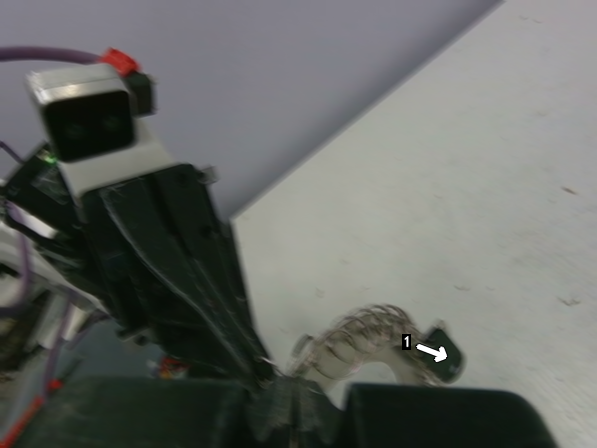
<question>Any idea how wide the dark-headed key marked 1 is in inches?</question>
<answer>1.0 inches</answer>
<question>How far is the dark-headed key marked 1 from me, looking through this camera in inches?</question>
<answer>7.3 inches</answer>
